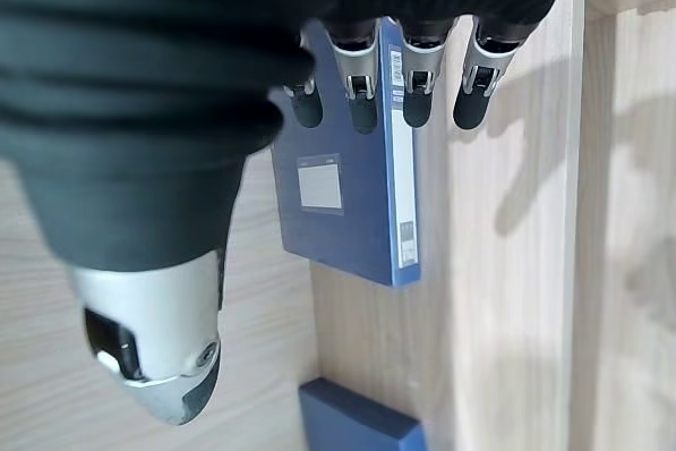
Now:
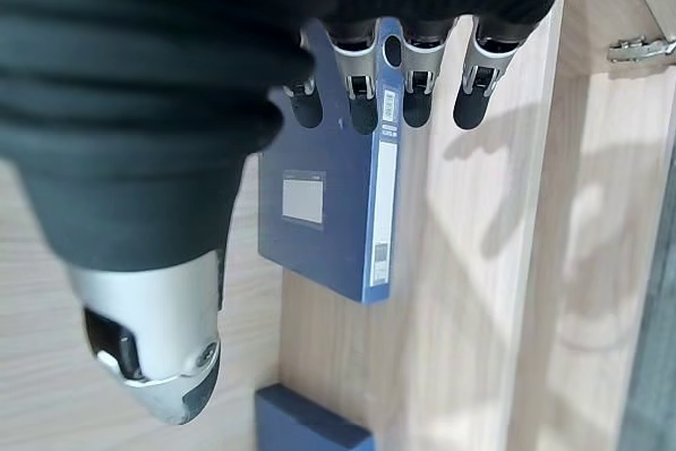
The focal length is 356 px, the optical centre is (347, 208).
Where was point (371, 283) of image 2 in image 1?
[401, 265]
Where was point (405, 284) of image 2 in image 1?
[437, 262]
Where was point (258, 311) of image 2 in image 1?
[290, 306]
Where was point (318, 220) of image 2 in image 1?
[337, 205]
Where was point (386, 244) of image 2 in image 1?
[411, 221]
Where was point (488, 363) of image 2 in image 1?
[538, 337]
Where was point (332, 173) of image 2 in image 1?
[346, 156]
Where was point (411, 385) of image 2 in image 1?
[456, 368]
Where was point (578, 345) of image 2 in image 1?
[633, 309]
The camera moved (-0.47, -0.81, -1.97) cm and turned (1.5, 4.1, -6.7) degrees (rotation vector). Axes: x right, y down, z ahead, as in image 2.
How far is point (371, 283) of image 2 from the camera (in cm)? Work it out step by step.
In image 1: (401, 265)
Lens distortion: small
Corrected for the turn = (401, 265) rotated by (-1.5, -4.1, 6.7) degrees = (368, 279)
Disparity in y = 279 - 283 = -4 px, too small to triangulate
Depth by eye: about 34.7 cm
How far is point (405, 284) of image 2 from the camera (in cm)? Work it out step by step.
In image 1: (437, 262)
Lens distortion: small
Corrected for the turn = (437, 262) rotated by (-1.5, -4.1, 6.7) degrees = (403, 279)
Disparity in y = 279 - 284 = -5 px, too small to triangulate
Depth by eye: about 35.9 cm
